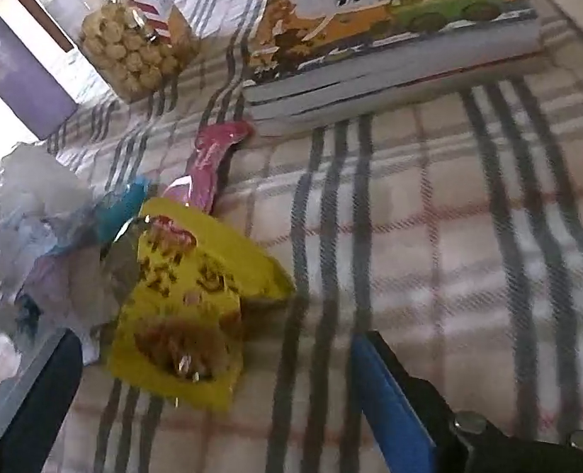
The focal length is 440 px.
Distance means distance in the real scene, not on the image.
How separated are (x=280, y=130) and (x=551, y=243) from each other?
0.146 meters

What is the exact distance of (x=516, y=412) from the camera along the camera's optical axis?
0.099 m

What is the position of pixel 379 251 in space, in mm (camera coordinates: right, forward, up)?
(31, 150, -5)

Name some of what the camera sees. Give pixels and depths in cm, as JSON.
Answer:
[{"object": "yellow wrapper", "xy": [189, 306], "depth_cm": 12.7}]

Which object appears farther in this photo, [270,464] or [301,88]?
[301,88]

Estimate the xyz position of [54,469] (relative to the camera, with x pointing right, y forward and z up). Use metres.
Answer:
(-0.103, 0.157, -0.110)

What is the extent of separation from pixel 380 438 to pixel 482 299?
5.1 cm

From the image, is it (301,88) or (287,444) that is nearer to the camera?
(287,444)

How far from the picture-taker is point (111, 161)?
29.9 cm

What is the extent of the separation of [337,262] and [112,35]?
27.9 centimetres

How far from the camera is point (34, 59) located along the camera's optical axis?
0.375 m

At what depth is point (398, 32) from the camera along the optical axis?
191mm

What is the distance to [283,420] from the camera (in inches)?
5.23

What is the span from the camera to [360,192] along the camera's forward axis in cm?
16.9

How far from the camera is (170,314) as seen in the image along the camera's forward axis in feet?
0.417

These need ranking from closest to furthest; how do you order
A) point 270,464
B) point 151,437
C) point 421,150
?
point 270,464, point 151,437, point 421,150

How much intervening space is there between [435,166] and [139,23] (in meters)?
0.269

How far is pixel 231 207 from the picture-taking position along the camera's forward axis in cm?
20.0
